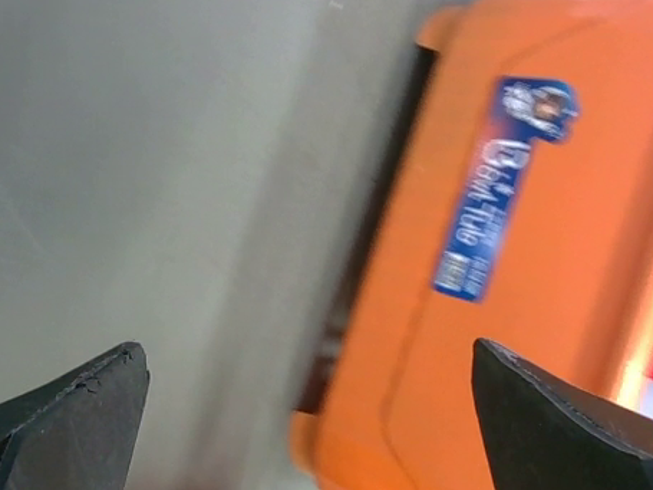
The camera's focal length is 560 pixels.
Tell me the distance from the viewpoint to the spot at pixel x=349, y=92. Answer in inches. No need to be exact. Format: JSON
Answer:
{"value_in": 12}
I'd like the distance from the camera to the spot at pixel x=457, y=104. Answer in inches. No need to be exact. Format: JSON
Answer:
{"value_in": 13}
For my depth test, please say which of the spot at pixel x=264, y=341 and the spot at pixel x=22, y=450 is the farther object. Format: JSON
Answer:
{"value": "spot at pixel x=264, y=341"}
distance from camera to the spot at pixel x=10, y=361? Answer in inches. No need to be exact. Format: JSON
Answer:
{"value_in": 7}
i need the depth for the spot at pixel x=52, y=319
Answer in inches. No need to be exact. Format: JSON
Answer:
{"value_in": 7}
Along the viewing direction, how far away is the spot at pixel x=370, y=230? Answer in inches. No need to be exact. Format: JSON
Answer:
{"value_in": 14}
